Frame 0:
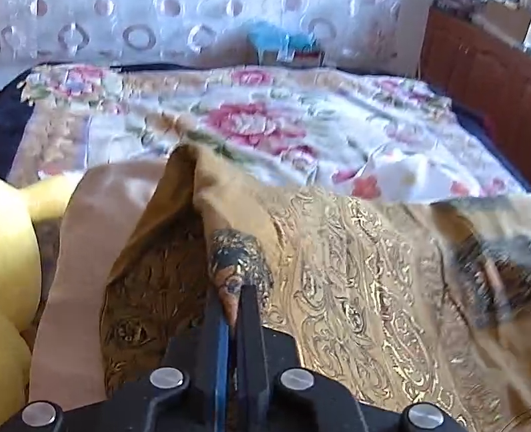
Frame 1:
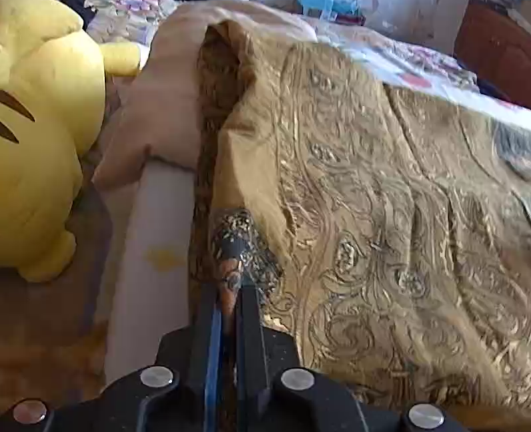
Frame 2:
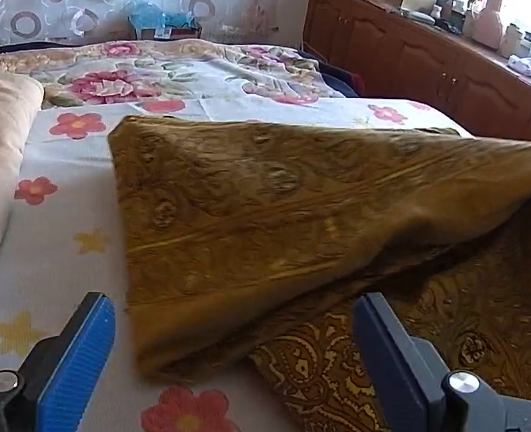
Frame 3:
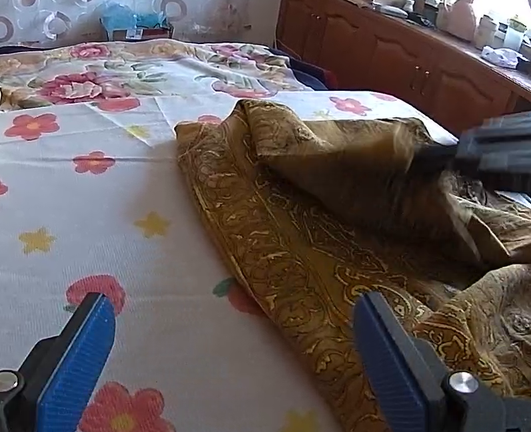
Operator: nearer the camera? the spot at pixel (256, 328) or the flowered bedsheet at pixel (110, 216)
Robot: spot at pixel (256, 328)
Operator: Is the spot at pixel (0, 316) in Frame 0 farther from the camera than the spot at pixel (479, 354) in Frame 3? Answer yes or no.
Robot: yes
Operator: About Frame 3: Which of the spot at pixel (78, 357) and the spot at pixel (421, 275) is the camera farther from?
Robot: spot at pixel (421, 275)
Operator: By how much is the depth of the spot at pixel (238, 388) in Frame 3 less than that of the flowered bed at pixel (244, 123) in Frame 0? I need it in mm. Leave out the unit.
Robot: 854
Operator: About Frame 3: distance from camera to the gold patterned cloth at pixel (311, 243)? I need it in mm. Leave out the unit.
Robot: 258
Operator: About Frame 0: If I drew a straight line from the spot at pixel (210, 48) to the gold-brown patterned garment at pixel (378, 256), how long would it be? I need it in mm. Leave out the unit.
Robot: 1779
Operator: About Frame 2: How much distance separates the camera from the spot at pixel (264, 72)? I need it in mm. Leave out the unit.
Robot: 1279
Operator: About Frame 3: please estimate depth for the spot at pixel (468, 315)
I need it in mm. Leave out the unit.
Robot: 199
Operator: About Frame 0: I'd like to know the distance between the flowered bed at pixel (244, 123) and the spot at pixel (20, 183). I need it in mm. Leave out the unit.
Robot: 575
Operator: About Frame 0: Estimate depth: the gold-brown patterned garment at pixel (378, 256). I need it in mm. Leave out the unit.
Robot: 302
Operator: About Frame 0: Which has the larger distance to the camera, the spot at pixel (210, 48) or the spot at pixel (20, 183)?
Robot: spot at pixel (210, 48)
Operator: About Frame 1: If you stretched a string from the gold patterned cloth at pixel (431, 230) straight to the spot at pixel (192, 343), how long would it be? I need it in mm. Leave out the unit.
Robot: 161
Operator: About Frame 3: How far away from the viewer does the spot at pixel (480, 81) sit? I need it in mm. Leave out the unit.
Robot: 1236
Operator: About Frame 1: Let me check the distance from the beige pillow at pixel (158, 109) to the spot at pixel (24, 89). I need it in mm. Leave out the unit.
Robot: 258
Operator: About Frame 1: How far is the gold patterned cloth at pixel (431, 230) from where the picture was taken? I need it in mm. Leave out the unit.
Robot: 211
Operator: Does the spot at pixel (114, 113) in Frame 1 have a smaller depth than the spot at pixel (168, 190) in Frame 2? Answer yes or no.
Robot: no
